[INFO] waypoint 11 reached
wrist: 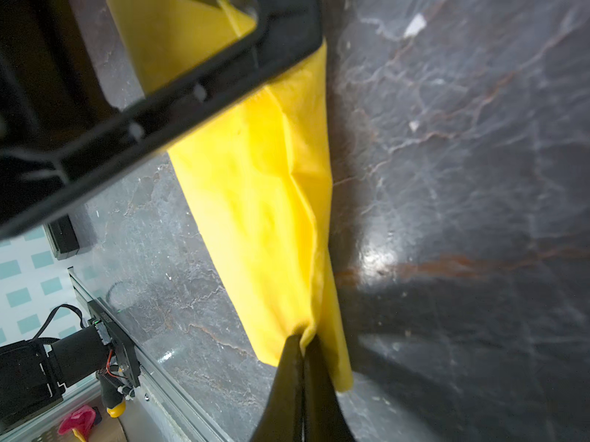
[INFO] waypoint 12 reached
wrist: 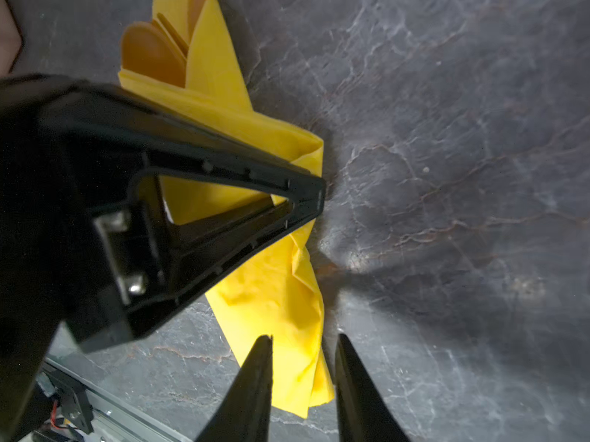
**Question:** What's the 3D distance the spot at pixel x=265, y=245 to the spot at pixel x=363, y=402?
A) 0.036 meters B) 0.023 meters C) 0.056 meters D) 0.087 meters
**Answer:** C)

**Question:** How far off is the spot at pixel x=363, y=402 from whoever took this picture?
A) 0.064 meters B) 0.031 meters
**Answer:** A)

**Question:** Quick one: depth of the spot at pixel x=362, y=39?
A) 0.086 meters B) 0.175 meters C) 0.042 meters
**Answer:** A)

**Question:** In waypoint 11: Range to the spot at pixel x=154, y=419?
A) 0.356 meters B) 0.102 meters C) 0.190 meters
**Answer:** A)

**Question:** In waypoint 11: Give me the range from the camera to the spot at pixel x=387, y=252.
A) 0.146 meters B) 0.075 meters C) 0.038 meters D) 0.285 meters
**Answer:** B)

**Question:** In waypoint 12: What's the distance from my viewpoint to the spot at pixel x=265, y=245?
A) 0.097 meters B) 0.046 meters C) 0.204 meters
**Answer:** A)

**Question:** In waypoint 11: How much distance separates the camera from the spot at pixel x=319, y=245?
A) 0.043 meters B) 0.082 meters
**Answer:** B)

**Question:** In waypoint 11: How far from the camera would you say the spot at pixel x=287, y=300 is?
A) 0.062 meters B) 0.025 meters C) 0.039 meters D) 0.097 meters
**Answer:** D)

